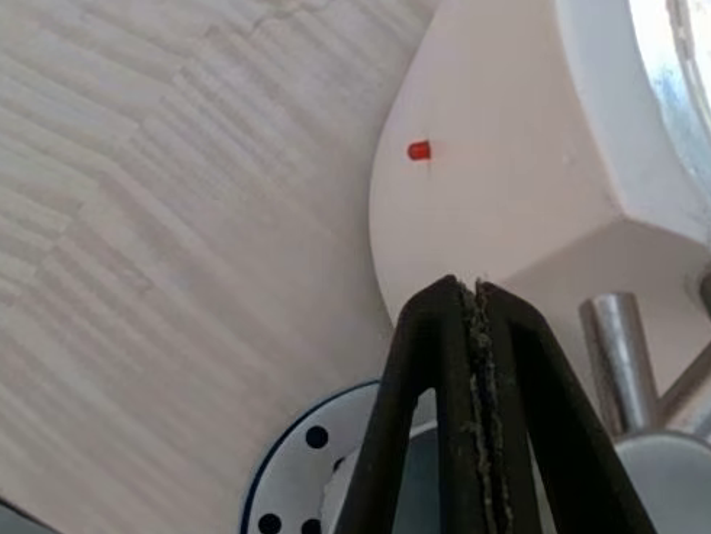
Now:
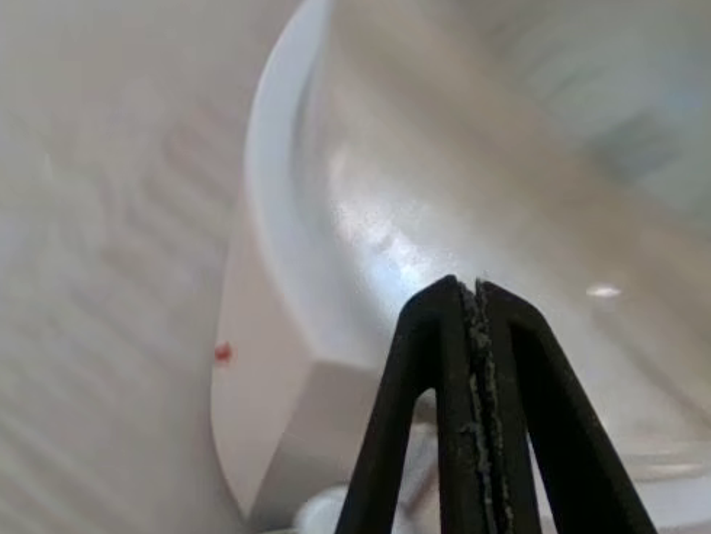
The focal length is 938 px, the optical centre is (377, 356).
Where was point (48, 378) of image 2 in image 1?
[175, 133]
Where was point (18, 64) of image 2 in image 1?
out of view
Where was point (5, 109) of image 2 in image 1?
out of view
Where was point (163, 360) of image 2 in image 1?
[315, 126]
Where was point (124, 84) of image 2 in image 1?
out of view
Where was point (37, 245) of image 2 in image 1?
out of view
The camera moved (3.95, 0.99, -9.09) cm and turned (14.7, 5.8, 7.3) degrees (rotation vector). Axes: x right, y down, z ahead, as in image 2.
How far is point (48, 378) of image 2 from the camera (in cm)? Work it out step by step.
Match in image 1: (175, 133)
Lens distortion: small
Corrected for the turn = (175, 133) rotated by (-14.7, -5.8, -7.3) degrees = (67, 408)
Parallax in y = 408 - 378 = 30 px
Pixels from centre = 408 - 356 = 52 px
Depth = (focal length * move down - pixels from centre * move ahead) / parallax = (938 * 0.99 - 52 * (-9.09)) / 30 = (928.62 - (-472.68)) / 30 = 1401.3 / 30 = 46.7 cm
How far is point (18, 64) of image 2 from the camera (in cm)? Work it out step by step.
Match in image 1: out of view, so can't triangulate
Estimated depth ~ 52.8 cm
